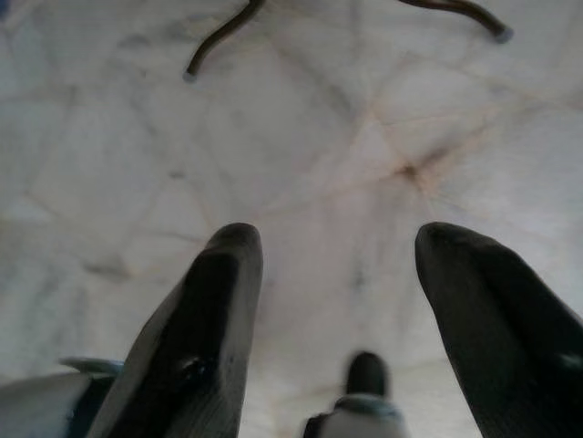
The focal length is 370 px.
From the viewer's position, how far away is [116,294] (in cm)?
78.3

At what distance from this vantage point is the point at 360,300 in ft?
2.04

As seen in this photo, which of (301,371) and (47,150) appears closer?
(301,371)

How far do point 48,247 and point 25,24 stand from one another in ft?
2.02

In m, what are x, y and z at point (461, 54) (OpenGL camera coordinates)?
(0.326, 0.305, -0.691)

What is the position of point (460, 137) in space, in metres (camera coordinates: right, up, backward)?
(0.303, 0.137, -0.646)

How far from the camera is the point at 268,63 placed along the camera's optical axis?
2.717 feet

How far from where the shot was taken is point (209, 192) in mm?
781

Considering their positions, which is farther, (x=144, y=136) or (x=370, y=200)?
(x=144, y=136)

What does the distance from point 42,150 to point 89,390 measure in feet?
2.65

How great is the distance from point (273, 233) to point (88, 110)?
55.9 centimetres

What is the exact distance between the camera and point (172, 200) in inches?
31.31

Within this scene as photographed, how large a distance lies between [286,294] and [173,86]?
1.782 ft

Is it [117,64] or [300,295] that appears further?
[117,64]

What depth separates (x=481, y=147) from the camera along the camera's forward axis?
0.63 m

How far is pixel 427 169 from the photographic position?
64.5cm

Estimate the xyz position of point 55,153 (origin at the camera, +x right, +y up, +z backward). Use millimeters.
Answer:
(-562, 145, -870)

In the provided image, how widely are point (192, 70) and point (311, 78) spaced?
26.5 centimetres

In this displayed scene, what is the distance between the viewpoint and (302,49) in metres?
0.82

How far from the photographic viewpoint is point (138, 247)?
79.3cm

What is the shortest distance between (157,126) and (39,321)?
20.02 inches
